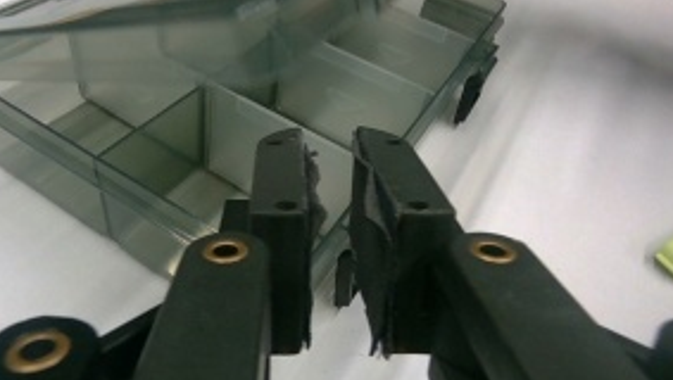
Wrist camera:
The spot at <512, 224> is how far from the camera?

210 millimeters.

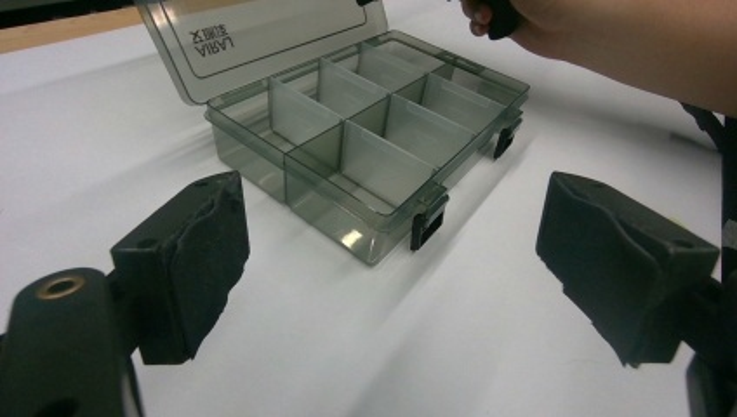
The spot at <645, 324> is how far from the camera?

70 millimeters.

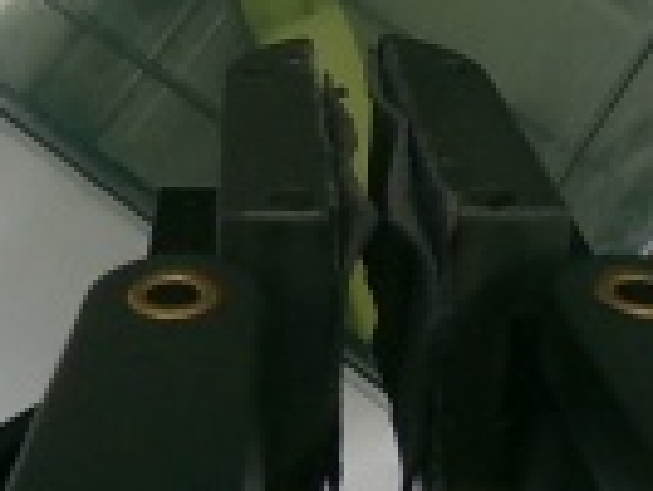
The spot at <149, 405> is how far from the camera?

67 millimeters.

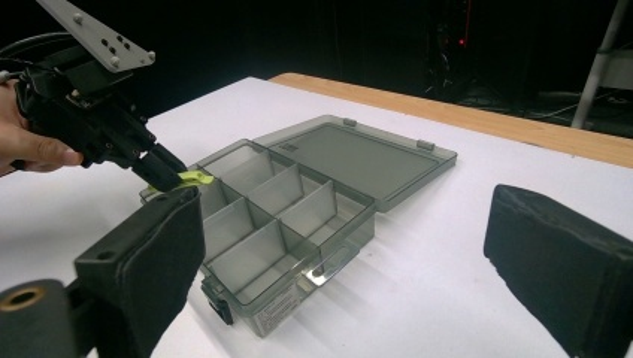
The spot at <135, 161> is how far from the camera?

283 millimeters.

